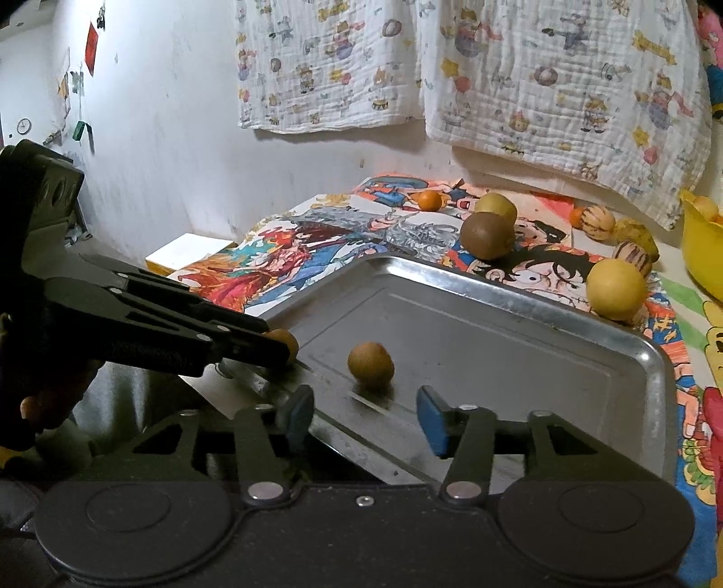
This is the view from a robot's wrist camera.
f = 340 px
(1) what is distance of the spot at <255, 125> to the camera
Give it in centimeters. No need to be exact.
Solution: 72 centimeters
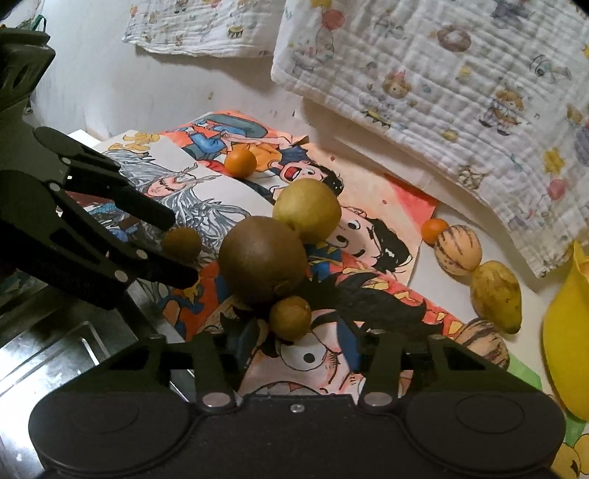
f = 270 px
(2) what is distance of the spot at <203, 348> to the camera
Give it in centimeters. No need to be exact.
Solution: 8 centimeters
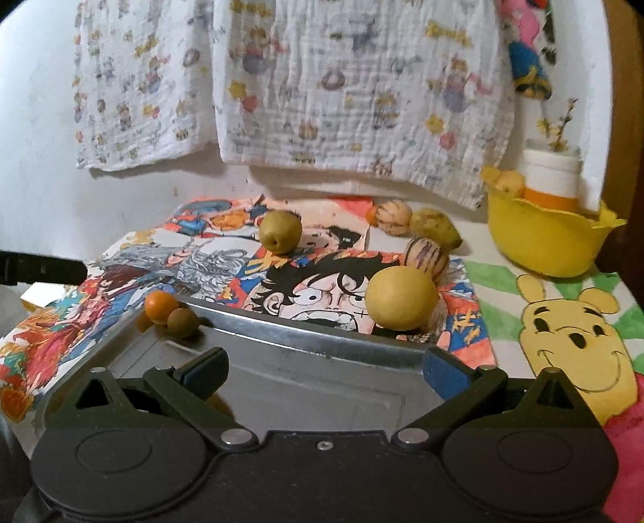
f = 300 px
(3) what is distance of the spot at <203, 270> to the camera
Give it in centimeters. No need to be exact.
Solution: 35 centimeters
